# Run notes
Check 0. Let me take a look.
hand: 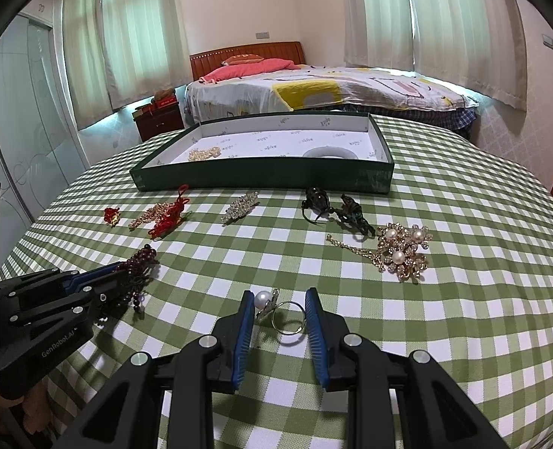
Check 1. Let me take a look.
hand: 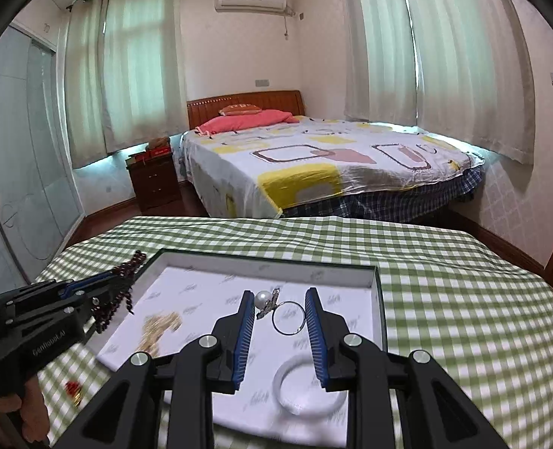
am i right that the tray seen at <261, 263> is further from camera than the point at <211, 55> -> No.
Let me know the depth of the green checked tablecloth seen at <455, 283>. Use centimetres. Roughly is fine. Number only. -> 26
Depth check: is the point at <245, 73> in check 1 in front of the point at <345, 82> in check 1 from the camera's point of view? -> No.
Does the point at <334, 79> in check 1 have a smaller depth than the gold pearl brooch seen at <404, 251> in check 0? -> No.
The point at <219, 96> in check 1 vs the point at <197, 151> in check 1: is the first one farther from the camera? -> Yes.
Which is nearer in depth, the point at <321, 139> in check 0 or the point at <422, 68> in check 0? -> point at <321, 139> in check 0
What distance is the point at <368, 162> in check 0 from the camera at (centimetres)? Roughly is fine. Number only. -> 19
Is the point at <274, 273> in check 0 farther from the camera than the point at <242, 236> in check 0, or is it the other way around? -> point at <242, 236> in check 0
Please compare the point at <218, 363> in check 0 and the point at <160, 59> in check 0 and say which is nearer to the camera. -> point at <218, 363> in check 0
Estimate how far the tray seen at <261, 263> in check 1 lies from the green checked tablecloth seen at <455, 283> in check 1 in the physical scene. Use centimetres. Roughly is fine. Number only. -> 29
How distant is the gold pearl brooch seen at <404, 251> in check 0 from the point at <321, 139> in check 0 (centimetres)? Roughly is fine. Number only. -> 25
